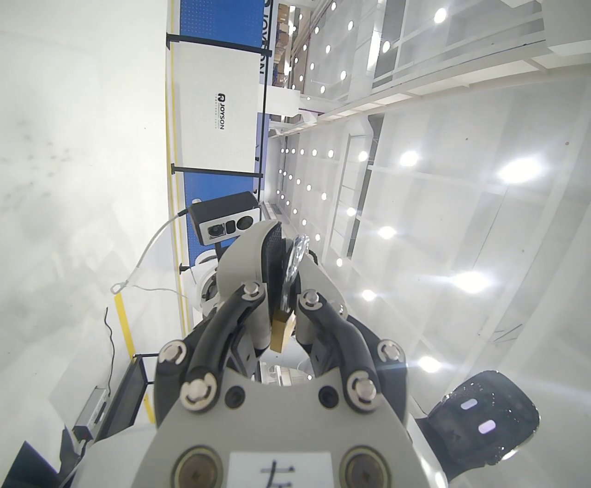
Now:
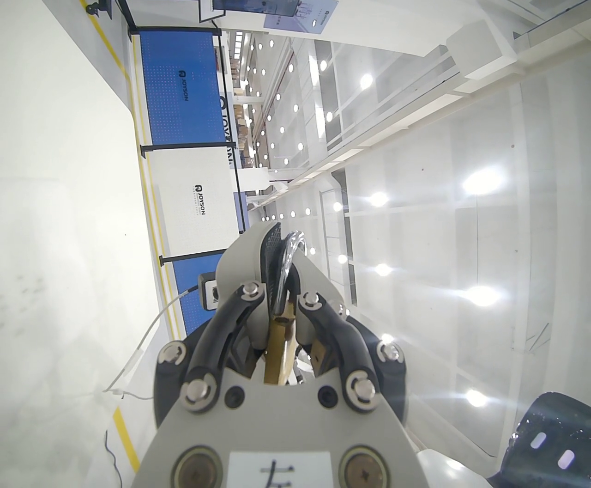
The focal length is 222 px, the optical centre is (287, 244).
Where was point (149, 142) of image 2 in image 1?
[177, 31]
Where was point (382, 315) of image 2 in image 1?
[371, 273]
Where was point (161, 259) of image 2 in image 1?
[173, 167]
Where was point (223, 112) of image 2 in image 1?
[266, 10]
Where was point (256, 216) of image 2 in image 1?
[275, 146]
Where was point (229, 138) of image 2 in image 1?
[265, 45]
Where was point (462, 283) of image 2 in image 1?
[458, 265]
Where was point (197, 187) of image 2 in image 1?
[220, 97]
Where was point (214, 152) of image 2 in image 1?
[246, 59]
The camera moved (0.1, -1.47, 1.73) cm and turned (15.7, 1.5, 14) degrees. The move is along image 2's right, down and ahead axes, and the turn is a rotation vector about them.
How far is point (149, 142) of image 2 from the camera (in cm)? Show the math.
In image 1: (177, 31)
Lens distortion: too large to triangulate
Depth ~ 254.5 cm
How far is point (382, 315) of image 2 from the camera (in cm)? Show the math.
In image 1: (371, 273)
Lens distortion: small
Corrected for the turn = (371, 273) rotated by (-15.7, -1.5, -14) degrees = (382, 315)
Disparity in x = 382 - 382 = 0 px, too small to triangulate
Depth ~ 854.4 cm
